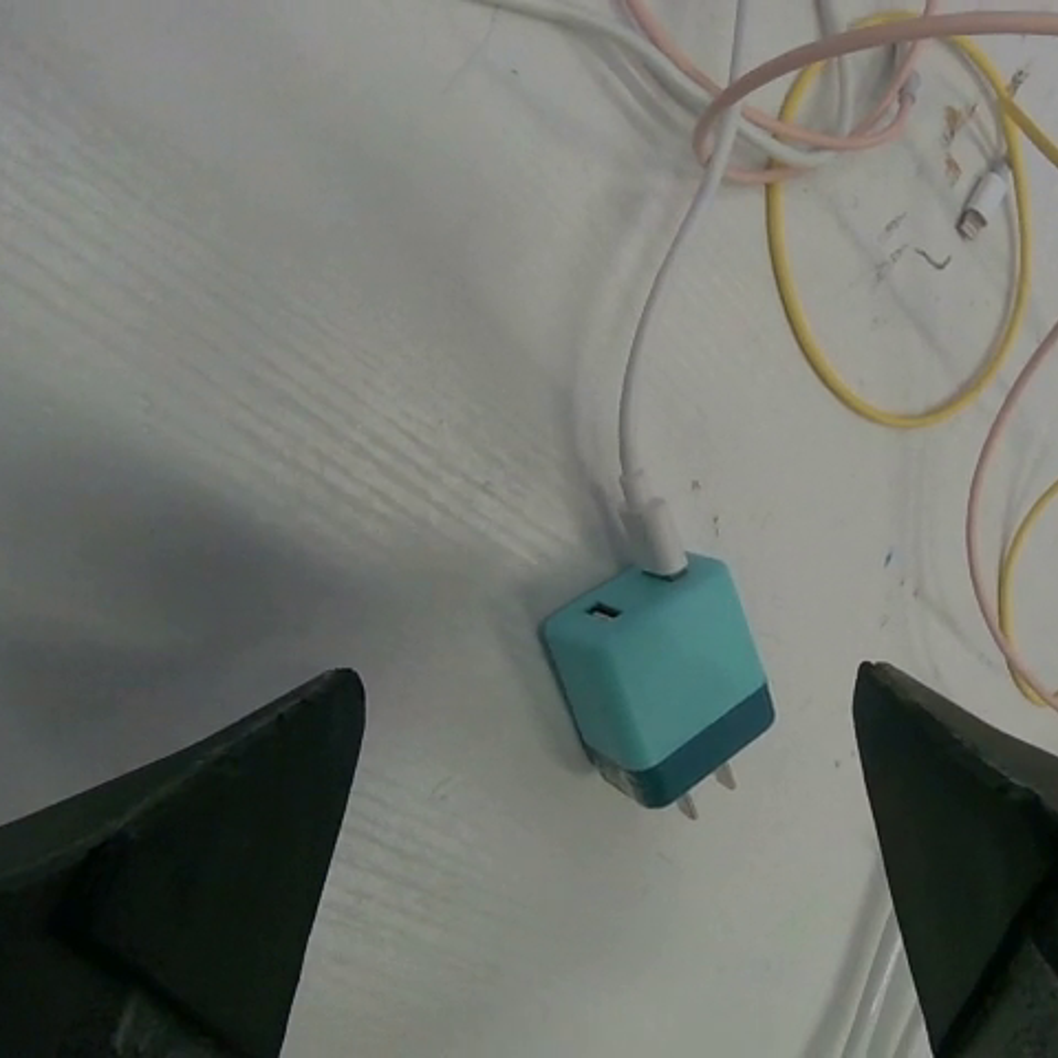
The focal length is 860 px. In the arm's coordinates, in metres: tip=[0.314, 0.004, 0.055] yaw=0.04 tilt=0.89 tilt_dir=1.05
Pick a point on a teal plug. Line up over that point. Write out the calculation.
Teal plug: at (655, 660)
Where the gripper would land: (496, 625)
Error right in the image ≈ 0.024 m
Error up in the image ≈ -0.006 m
Image right, in the arm's axes = (cos(yaw), sin(yaw)) = (cos(0.04), sin(0.04)) = (0.999, 0.040)
Image up, in the arm's axes = (-sin(yaw), cos(yaw)) = (-0.040, 0.999)
Move = error right * image right + error up * image up = 0.024 * (0.999, 0.040) + (-0.006) * (-0.040, 0.999) = (0.024, -0.005) m
Goal = tip + move = (0.314, 0.004) + (0.024, -0.005) = (0.338, -0.001) m
Distance to move = sqrt(0.024^2 + (-0.005)^2) = 0.025 m
Already lined up (within 0.02 m)? 0.025 >= 0.02, so no
